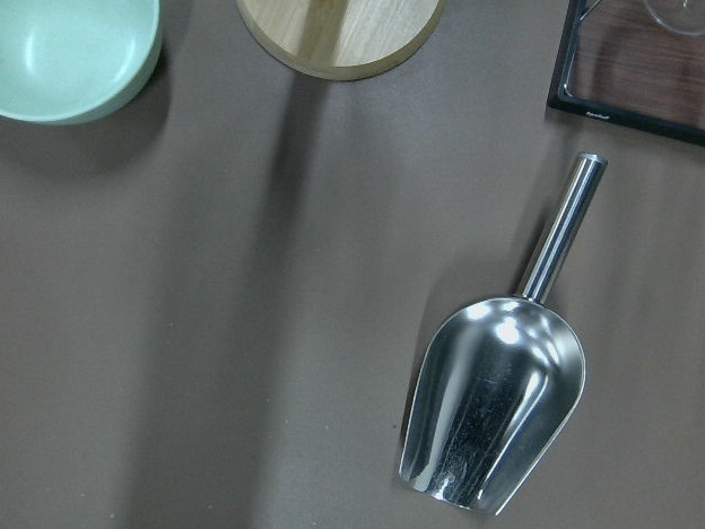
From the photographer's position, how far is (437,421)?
335mm

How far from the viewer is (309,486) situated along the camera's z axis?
351mm

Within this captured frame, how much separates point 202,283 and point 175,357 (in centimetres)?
5.3

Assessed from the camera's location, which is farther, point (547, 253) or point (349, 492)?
point (349, 492)

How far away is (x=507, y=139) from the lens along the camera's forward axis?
0.36 meters

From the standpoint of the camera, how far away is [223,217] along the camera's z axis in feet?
1.17

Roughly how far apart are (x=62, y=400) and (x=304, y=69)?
0.28 meters

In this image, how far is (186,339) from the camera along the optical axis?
1.154 feet

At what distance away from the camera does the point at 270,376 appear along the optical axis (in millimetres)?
353

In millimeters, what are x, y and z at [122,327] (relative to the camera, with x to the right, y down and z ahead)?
(-155, 42, 351)

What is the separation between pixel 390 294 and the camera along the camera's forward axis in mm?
357

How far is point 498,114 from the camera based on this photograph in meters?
0.36

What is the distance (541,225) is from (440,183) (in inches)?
3.01

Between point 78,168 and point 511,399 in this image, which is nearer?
point 511,399

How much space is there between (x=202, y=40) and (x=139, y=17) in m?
0.04

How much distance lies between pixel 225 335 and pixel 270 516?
124mm

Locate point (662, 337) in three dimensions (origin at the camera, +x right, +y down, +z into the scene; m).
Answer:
(0.215, 0.051, 0.362)

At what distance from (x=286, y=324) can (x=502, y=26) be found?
10.13 inches

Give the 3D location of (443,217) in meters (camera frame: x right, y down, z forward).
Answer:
(0.063, -0.032, 0.361)

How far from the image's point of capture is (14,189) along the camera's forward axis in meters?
0.35
